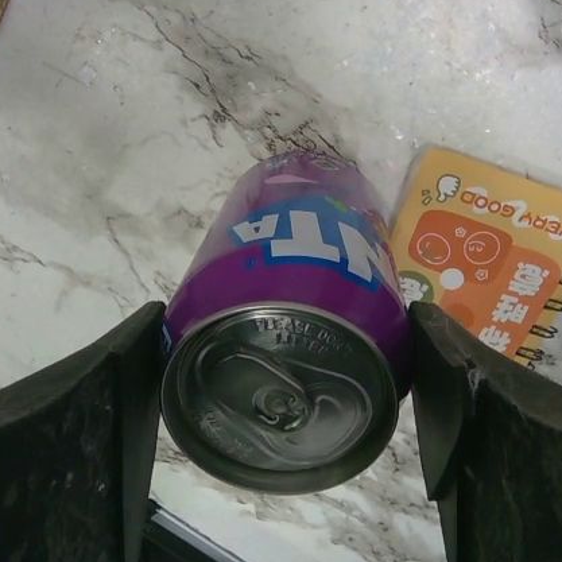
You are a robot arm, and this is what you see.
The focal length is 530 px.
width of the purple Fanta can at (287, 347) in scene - 5.5 cm
